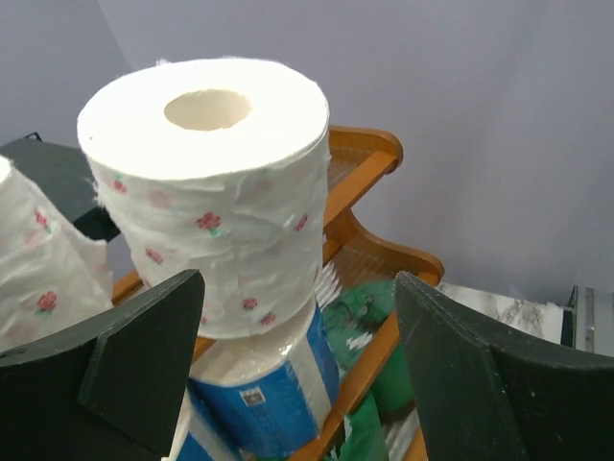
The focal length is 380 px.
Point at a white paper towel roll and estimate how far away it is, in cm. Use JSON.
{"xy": [270, 386], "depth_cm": 23.7}
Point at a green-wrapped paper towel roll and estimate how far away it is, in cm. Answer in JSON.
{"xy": [357, 314], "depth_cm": 40.2}
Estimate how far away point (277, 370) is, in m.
0.234
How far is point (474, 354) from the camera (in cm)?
7.4
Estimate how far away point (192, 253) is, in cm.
16.0
